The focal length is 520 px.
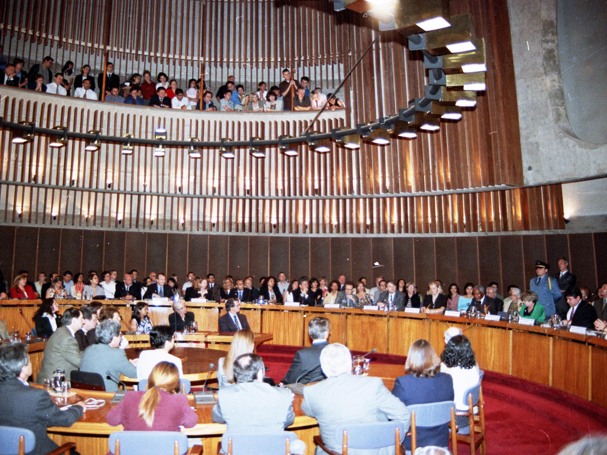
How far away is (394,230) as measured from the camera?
11000mm

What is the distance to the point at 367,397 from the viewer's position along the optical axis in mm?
3027

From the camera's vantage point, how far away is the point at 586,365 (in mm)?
5598

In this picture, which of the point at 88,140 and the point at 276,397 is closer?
the point at 276,397

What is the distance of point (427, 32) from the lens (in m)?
4.55

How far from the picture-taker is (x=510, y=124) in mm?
8929

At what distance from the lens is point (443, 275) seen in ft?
33.8

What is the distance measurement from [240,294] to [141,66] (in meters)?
6.77

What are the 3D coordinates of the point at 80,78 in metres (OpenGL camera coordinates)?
(-5.09, 3.40, -11.86)

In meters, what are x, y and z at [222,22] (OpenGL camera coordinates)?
(-2.04, 5.13, -13.07)

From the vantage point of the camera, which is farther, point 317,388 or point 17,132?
point 17,132

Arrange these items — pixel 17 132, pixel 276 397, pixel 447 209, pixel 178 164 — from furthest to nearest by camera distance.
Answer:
pixel 178 164 > pixel 447 209 > pixel 17 132 > pixel 276 397

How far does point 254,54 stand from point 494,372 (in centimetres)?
949

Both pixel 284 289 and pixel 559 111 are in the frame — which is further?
pixel 284 289

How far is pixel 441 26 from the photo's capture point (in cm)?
437

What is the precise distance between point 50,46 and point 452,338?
11.8 metres

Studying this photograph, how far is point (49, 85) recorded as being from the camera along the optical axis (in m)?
11.3

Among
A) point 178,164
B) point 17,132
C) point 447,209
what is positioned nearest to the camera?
point 17,132

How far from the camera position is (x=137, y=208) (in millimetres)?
11866

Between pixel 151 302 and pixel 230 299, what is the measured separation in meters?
2.40

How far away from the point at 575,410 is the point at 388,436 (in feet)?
12.0

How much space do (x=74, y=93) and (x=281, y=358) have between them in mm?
7739

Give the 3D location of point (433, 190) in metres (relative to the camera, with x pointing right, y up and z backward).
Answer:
(2.53, 0.73, -10.27)
